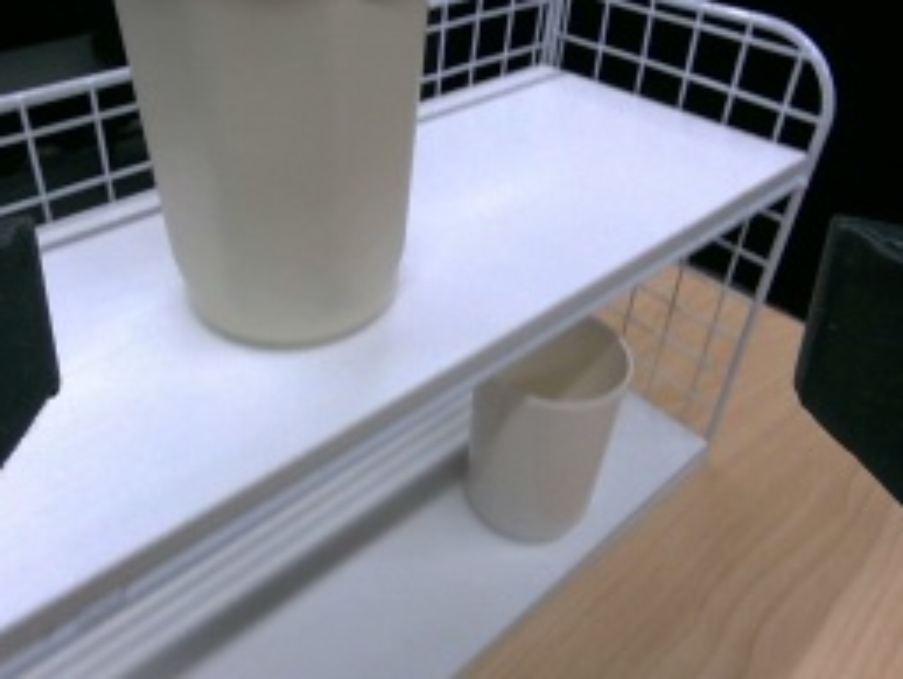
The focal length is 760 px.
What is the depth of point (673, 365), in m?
0.526
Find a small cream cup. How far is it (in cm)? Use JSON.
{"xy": [540, 435], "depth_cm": 33.6}
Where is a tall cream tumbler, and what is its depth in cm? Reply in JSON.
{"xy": [285, 103], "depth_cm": 17.5}
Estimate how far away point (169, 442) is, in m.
0.195
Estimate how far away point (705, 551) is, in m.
0.402
